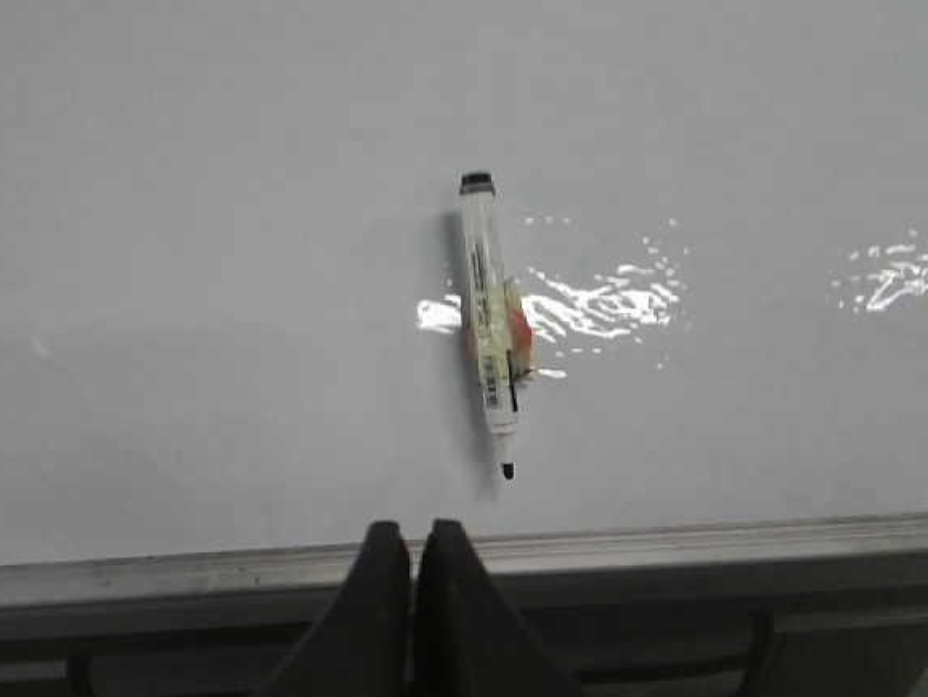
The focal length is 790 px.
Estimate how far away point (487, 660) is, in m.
0.077
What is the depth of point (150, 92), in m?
0.357
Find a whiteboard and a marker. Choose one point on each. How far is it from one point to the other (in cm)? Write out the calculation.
Whiteboard: at (180, 257), depth ≈ 35.7 cm
Marker: at (487, 304), depth ≈ 34.1 cm
Gap in the image plane ≈ 13.8 cm
Depth gap = 35.7 − 34.1 = 1.6 cm
Distance = √(gap in the image plane² + depth gap²) = √(13.8² + 1.6²) = 13.9 cm
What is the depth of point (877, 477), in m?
0.377
